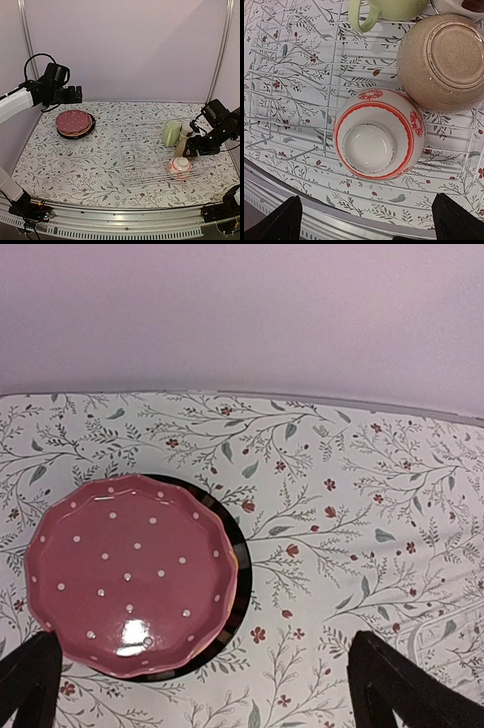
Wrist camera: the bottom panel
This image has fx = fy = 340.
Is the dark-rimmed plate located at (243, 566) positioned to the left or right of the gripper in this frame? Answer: Right.
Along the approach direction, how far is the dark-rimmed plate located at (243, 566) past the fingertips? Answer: 20.8 cm.
